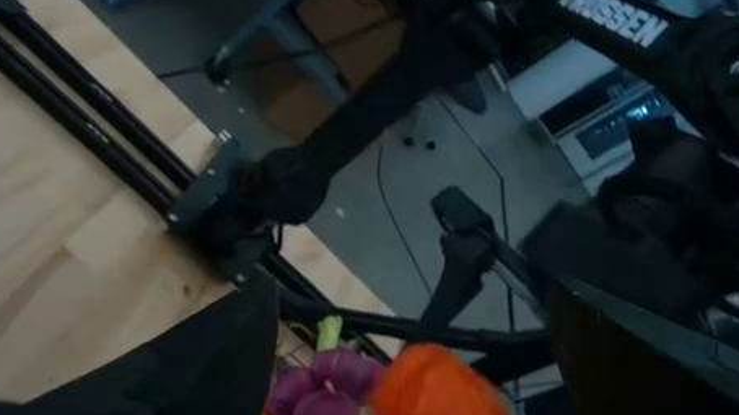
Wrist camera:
Query: What's the camera's distance to the point at (4, 75), in mm? A rough figure will do.
Result: roughly 547 millimeters
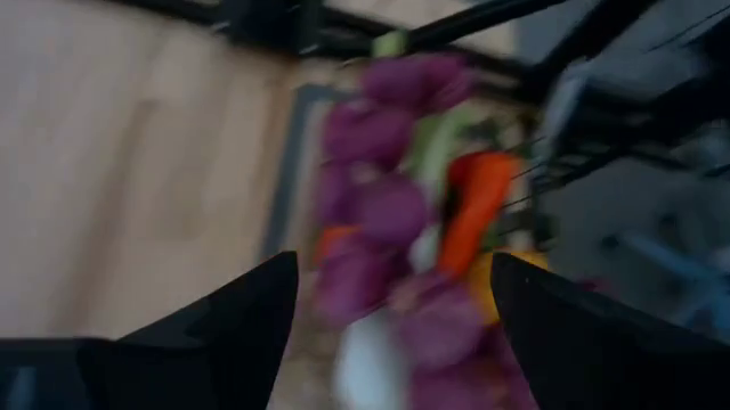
Query: What's the camera's distance to the point at (241, 254), in mm? A rough figure will do.
Result: roughly 370 millimeters
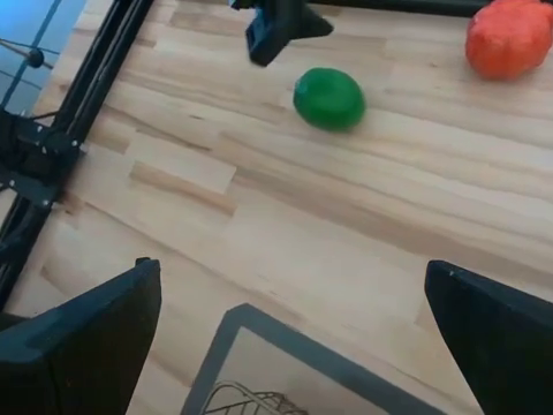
Query: What's the camera's distance to the point at (48, 351), in mm? A rough figure will do.
Result: roughly 57 millimeters
